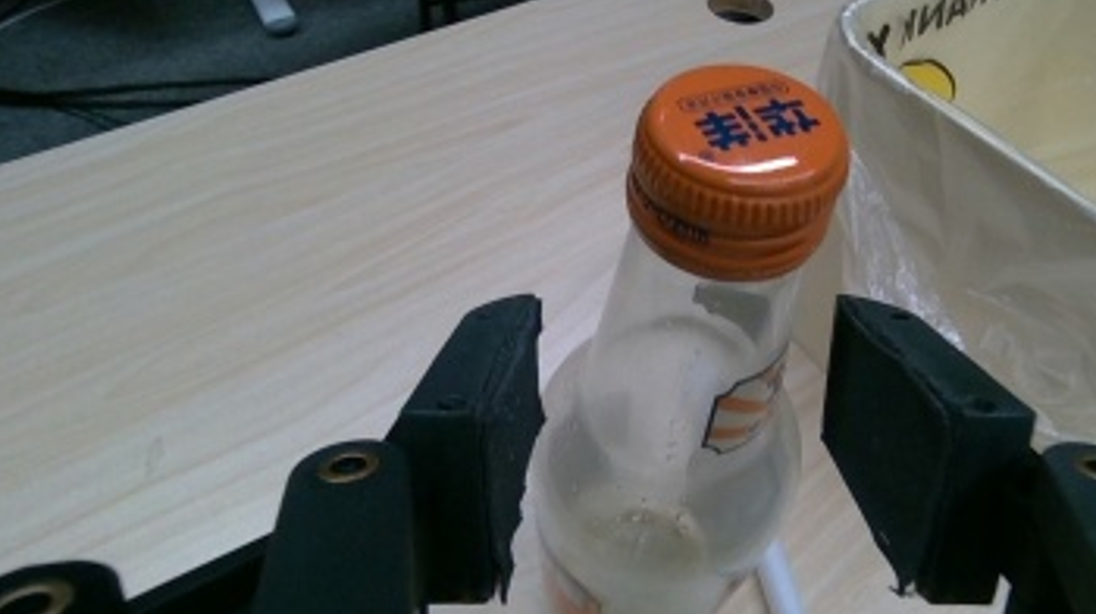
Prompt: Hey, how would you shift the white stick located at (x=778, y=587) so it ends up where the orange cap located at (x=743, y=148) is? Use the camera's left/right, up/down and forward/back.
(A) left 4.2 cm, down 11.7 cm, back 17.4 cm
(B) left 4.2 cm, up 11.7 cm, back 17.4 cm
(C) right 4.2 cm, down 11.7 cm, back 17.4 cm
(D) right 4.2 cm, up 11.7 cm, back 17.4 cm
Response: B

Prompt: Is the orange cap located at (x=743, y=148) under 5 cm across?
(A) Yes
(B) No
Response: A

